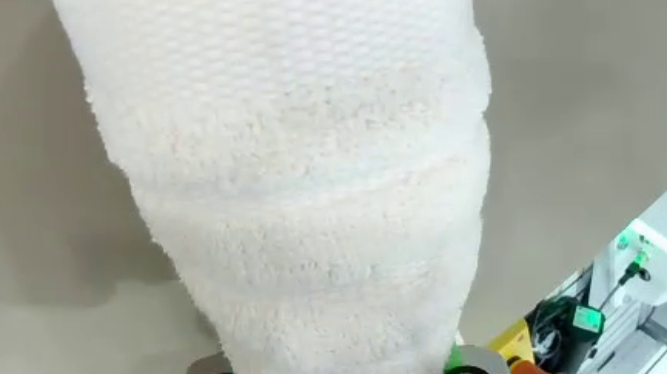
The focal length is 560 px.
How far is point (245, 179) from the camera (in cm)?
7.5
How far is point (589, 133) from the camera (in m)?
0.239
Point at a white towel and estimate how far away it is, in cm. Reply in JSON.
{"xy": [274, 37], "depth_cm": 6.7}
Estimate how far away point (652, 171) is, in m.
0.294
